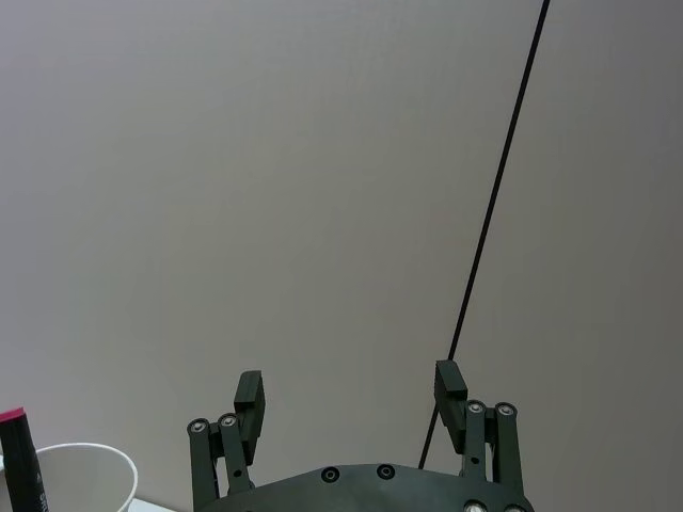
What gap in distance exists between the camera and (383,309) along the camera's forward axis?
12.98 inches

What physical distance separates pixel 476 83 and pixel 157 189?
0.261m

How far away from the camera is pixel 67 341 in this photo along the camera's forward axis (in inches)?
15.47

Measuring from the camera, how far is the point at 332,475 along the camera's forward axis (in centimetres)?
10.3

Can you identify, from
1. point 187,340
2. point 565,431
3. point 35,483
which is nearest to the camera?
point 35,483

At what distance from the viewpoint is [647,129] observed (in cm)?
26.7

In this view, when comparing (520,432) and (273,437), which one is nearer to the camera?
(520,432)

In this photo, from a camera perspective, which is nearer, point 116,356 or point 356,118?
point 356,118

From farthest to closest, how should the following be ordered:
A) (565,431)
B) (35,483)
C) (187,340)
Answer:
(187,340), (565,431), (35,483)

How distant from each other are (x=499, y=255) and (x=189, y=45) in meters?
0.284

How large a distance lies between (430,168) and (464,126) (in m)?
0.036

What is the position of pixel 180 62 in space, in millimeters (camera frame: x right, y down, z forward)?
(-125, -152, 326)

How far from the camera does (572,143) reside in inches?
10.95

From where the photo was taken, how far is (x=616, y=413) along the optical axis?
306mm

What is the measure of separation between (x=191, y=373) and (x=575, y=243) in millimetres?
329

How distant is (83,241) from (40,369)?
0.468 ft

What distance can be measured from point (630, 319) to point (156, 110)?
0.390 m

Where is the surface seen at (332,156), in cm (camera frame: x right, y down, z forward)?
(-0.6, -7.5, 31.6)

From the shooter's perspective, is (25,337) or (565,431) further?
(25,337)

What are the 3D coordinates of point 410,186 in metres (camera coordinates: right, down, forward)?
(0.051, -0.051, 0.308)

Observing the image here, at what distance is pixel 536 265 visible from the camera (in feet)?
0.980

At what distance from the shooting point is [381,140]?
12.05 inches

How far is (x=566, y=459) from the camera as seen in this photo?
1.051 ft
